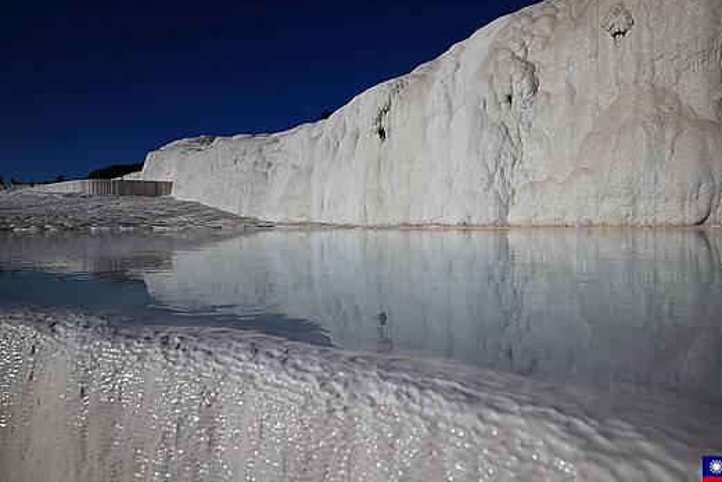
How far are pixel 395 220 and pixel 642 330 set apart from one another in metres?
10.4

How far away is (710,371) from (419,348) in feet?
2.30

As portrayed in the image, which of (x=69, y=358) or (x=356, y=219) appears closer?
(x=69, y=358)

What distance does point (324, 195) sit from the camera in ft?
46.9

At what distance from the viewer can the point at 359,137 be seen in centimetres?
1357

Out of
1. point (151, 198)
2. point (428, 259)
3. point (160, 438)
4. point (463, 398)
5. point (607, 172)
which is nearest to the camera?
point (463, 398)

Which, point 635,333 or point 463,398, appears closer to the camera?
point 463,398

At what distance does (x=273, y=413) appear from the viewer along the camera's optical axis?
3.97ft

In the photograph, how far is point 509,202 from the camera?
9679mm

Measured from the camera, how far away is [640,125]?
790 centimetres

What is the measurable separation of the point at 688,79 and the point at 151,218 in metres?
12.5

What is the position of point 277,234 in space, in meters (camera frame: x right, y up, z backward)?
(-1.55, 0.12, -9.36)

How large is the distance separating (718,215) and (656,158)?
1.15m

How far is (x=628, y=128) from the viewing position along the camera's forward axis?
8031 millimetres

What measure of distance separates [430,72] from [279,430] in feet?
38.8

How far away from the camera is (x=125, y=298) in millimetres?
2270

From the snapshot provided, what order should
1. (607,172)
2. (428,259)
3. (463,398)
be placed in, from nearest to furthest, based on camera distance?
(463,398) → (428,259) → (607,172)

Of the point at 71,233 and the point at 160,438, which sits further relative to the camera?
the point at 71,233

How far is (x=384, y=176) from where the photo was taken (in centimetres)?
1242

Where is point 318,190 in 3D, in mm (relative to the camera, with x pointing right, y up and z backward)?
(-1267, 1490, -14721)

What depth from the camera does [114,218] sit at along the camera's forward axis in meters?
13.3

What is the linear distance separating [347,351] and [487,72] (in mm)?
9794

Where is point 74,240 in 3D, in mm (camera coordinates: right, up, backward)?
(-4093, 12, -7094)
